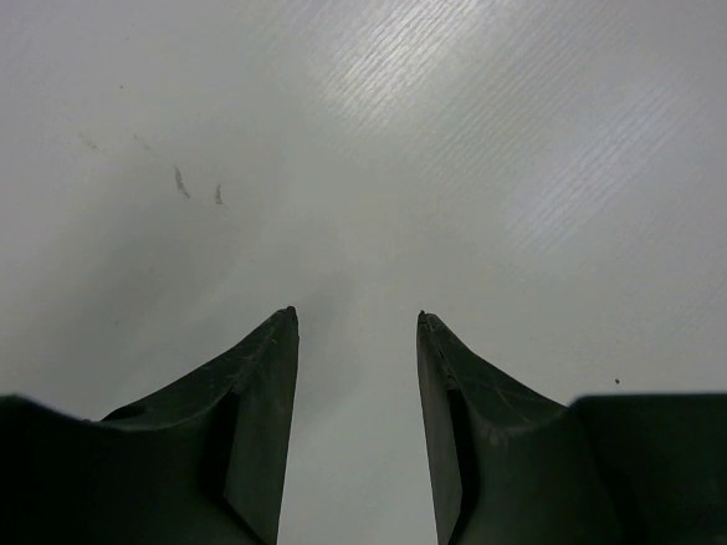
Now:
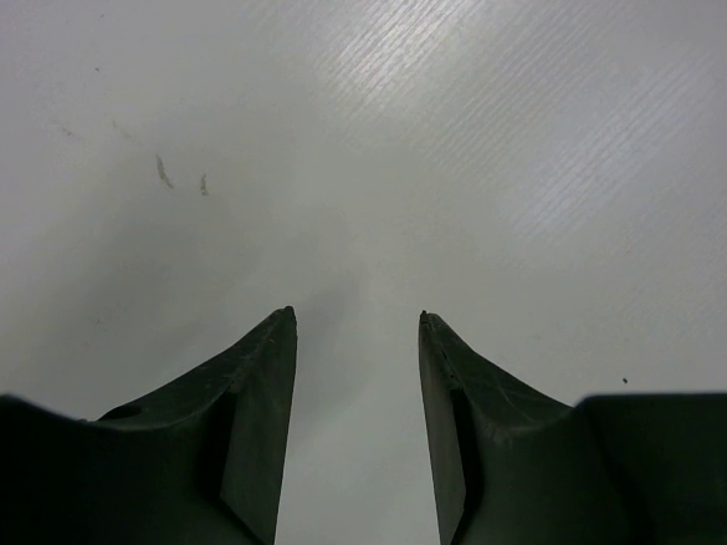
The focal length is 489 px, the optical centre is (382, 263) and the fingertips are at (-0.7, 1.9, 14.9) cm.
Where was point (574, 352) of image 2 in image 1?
[568, 354]
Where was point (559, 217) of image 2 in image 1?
[552, 224]
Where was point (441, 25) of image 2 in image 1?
[440, 46]
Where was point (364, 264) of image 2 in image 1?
[365, 269]
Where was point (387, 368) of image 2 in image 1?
[388, 368]
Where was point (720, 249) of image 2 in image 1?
[708, 255]
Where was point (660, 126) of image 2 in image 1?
[646, 139]
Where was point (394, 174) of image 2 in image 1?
[396, 185]
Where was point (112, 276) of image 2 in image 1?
[125, 281]
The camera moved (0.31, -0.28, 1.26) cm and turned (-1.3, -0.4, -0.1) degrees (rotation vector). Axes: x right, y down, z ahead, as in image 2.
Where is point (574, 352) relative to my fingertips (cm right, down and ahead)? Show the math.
Match in image 1: (568, 354)
Lens distortion: small
Without the rotation = (568, 354) rotated by (1.3, 0.4, 0.1) degrees = (571, 343)
Disparity in y = 343 - 352 = -9 px, too small to triangulate
Estimated depth ~ 25.5 cm
Right of the camera = (x - centre x) * depth / focal length = (574 - 382) * 25.5 / 489 = 10.0 cm
Down from the camera = (y - centre y) * depth / focal length = (352 - 263) * 25.5 / 489 = 4.6 cm
From the fingertips = (right, down, depth) - fingertips = (10.0, 4.6, 25.5) - (-0.7, 1.9, 14.9) = (10.7, 2.7, 10.6) cm
If I closed now, would that point be between the fingertips? no
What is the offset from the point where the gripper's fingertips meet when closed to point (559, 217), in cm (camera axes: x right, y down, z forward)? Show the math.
Match in image 1: (552, 224)
Lens distortion: small
Without the rotation = (552, 224) rotated by (1.3, 0.4, 0.1) degrees = (556, 213)
Disparity in y = 213 - 217 = -4 px, too small to triangulate
Estimated depth ~ 23.2 cm
Right of the camera = (x - centre x) * depth / focal length = (559 - 382) * 23.2 / 489 = 8.4 cm
Down from the camera = (y - centre y) * depth / focal length = (217 - 263) * 23.2 / 489 = -2.2 cm
From the fingertips = (right, down, depth) - fingertips = (8.4, -2.2, 23.2) - (-0.7, 1.9, 14.9) = (9.1, -4.1, 8.3) cm
If I closed now, would that point be between the fingertips? no
